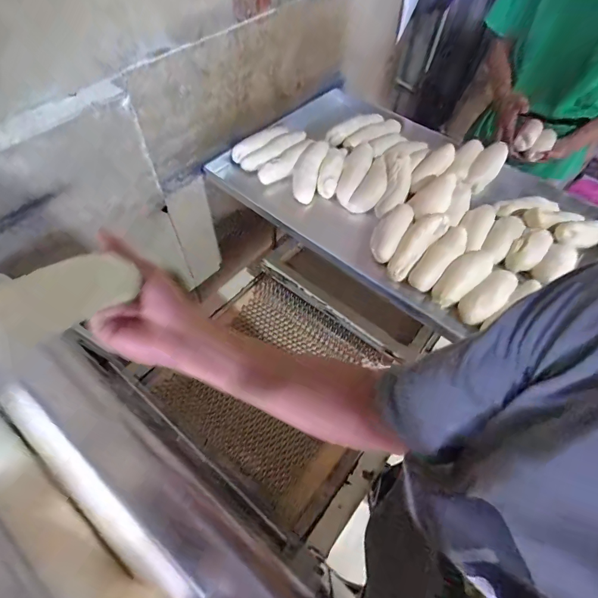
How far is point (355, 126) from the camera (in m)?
0.781
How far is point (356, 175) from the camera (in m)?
0.719
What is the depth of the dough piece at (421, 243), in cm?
61.4
